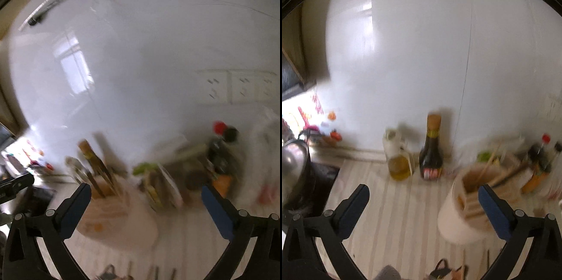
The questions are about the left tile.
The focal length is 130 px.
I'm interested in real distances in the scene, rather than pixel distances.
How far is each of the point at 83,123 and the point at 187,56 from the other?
335 mm

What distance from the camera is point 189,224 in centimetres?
30.3

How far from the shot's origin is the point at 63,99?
0.33 m

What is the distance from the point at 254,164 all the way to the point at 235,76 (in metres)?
0.20

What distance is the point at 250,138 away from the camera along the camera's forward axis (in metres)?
0.21

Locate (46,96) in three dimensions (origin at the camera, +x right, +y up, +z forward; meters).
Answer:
(-0.295, 0.140, 0.329)

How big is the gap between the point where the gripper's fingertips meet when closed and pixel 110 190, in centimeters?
14.3

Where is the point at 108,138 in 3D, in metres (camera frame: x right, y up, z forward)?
(-0.096, 0.006, 0.400)

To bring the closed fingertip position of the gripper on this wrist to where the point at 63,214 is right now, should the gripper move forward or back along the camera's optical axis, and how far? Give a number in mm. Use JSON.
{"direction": "back", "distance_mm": 64}

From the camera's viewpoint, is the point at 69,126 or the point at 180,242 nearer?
the point at 180,242

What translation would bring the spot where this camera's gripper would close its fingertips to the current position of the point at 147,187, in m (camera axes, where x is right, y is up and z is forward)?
(0.010, -0.070, 0.178)

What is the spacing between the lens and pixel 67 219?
2.55 inches

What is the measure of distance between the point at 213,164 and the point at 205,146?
59mm

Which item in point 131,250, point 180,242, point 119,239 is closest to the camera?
point 119,239

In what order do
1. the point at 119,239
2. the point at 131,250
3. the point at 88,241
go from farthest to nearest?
the point at 88,241 → the point at 131,250 → the point at 119,239

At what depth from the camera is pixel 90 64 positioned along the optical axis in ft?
0.88

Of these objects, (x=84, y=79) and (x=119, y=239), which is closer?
(x=119, y=239)

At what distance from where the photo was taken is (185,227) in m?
0.30

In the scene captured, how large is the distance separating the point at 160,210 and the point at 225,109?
13.64 inches

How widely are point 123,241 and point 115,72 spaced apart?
0.35 metres

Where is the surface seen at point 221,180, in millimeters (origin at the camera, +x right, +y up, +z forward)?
(180, -88, 246)

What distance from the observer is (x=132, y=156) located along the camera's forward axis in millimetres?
434

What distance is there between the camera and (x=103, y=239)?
0.560 feet

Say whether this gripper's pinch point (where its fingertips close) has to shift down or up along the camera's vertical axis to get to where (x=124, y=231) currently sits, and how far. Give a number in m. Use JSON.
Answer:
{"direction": "down", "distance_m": 0.106}

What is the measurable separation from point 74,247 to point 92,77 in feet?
1.77

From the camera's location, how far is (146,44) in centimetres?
22.9
